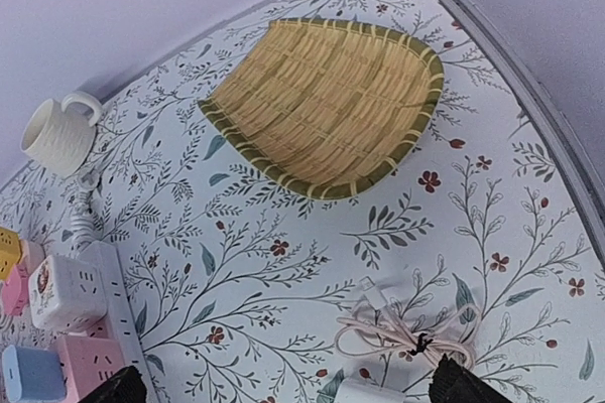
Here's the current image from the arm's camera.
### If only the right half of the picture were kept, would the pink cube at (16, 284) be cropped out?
yes

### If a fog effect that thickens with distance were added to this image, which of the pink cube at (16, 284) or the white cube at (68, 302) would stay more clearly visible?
the white cube

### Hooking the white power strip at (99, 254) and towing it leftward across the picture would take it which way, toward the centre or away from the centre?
away from the centre

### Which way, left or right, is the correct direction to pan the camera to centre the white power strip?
left

